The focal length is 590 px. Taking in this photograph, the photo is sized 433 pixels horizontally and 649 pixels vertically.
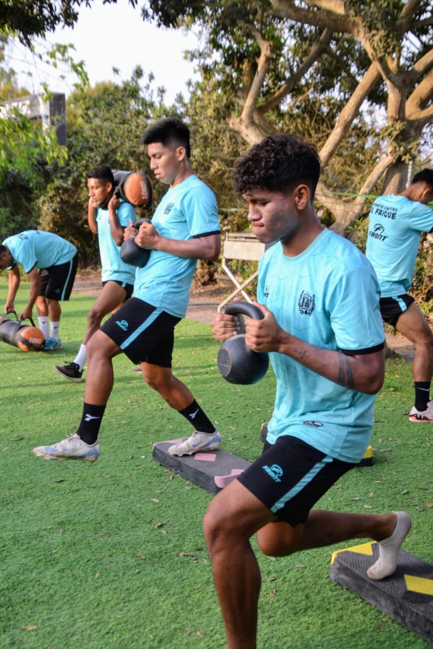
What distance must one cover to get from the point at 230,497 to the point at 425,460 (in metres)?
2.65

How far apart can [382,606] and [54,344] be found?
612 cm

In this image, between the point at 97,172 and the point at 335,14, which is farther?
the point at 335,14

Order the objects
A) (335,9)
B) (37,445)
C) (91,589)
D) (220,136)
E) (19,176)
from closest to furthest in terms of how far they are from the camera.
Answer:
(91,589) < (37,445) < (335,9) < (220,136) < (19,176)

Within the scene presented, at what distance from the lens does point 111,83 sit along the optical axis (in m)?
17.4

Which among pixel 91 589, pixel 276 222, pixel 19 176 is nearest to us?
pixel 276 222

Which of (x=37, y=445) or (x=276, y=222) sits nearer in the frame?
(x=276, y=222)

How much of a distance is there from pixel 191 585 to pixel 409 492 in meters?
1.60

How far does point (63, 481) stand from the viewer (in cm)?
373

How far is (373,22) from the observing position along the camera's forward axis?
6.80m

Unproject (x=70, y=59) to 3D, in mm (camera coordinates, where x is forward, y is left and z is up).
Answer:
(6395, 1569, 2856)

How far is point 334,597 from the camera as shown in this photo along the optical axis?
2.53 metres

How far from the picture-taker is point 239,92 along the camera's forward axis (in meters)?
9.62

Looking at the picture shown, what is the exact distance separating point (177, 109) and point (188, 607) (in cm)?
1368

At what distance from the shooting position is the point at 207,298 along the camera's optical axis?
12.8 metres

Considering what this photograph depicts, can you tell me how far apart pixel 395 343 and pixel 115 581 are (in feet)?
20.6

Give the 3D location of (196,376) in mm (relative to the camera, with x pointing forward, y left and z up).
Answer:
(6562, 221, -576)

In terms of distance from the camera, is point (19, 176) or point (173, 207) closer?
point (173, 207)

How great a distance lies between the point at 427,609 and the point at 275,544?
0.67m

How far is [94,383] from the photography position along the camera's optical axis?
344 cm

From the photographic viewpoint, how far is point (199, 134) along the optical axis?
42.1 feet

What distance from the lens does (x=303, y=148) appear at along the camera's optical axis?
2.02 meters

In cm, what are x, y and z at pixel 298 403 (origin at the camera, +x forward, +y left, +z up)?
(209, -29, -28)
